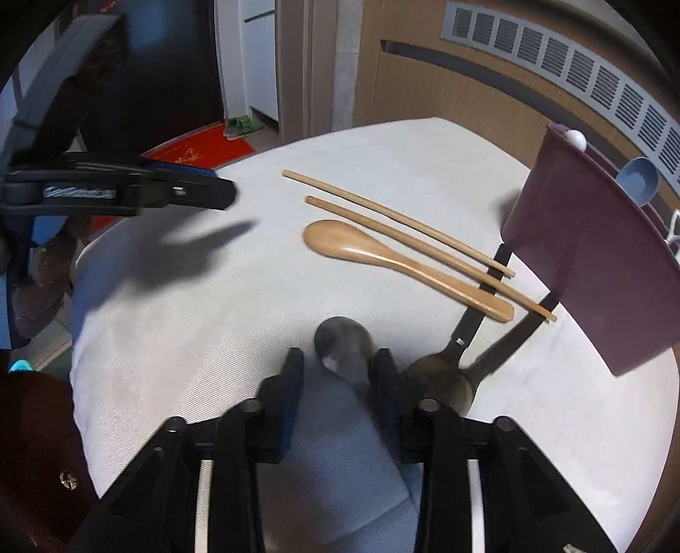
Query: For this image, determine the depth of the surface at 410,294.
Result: 14.9 cm
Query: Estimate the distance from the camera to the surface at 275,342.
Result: 13.0 cm
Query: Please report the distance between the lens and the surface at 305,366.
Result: 12.4 cm
